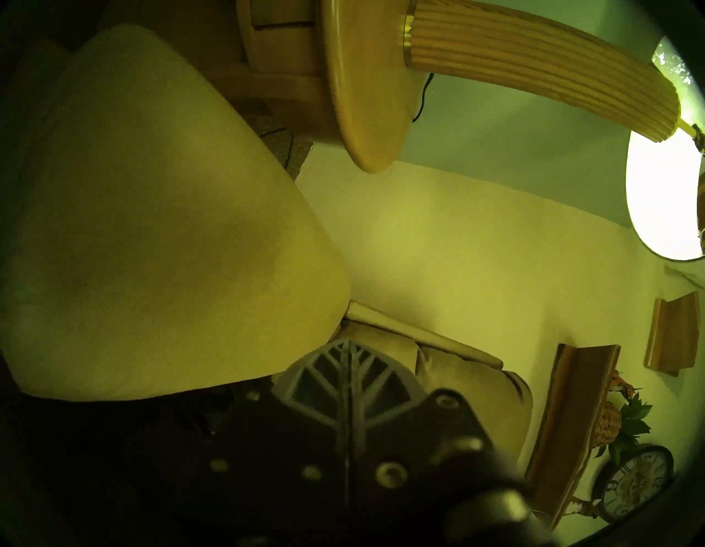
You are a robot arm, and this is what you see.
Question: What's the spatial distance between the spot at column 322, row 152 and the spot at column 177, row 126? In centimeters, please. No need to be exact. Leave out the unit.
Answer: 137

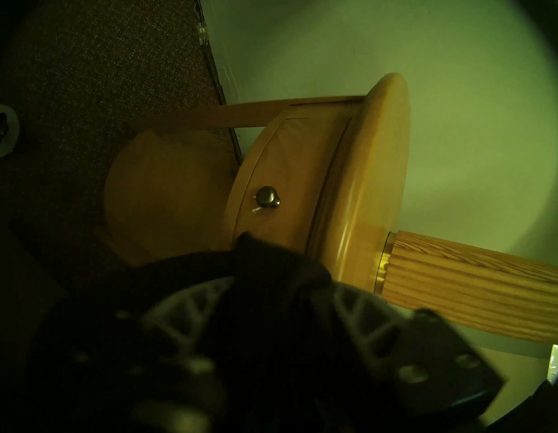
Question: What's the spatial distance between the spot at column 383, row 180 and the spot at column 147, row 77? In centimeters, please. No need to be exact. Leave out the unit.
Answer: 67

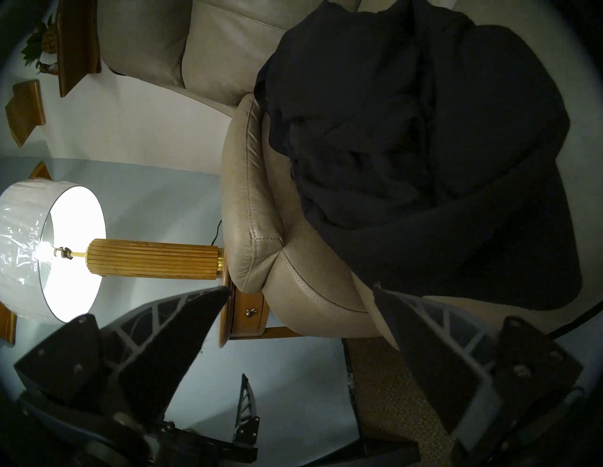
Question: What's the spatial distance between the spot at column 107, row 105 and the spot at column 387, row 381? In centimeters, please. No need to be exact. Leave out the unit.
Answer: 187

